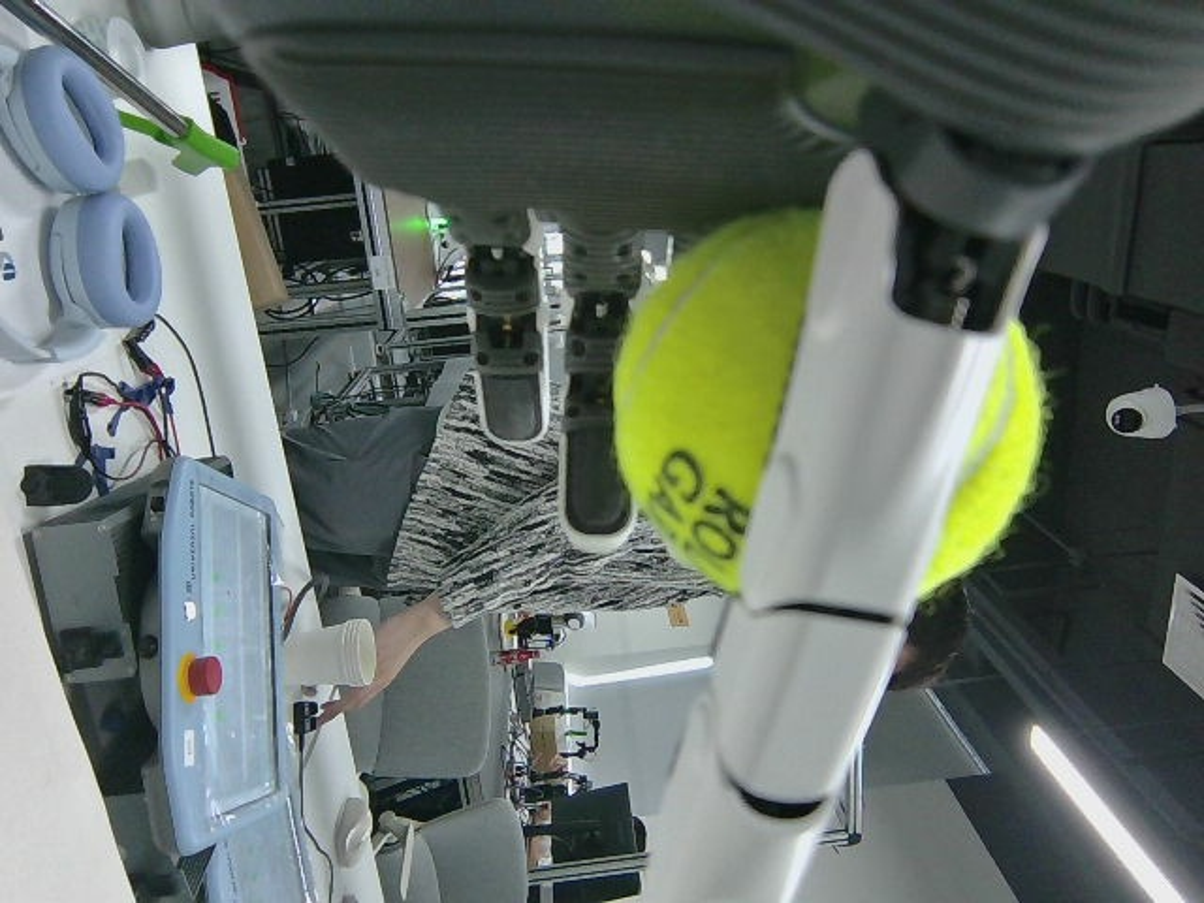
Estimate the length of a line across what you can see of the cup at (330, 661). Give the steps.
True size ~ 6.8 cm
Opposite edges: (330, 627), (330, 683)
Apparent size = 683 - 627 = 56 px
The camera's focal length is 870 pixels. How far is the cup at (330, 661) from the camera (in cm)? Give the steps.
Depth = focal length * true size / apparent size = 870 * 6.8 / 56 = 105.6 cm
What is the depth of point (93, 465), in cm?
73.3
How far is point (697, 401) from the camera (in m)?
0.097
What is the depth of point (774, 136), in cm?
8.5
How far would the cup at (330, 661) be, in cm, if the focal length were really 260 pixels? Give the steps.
Depth = focal length * true size / apparent size = 260 * 6.8 / 56 = 31.6 cm
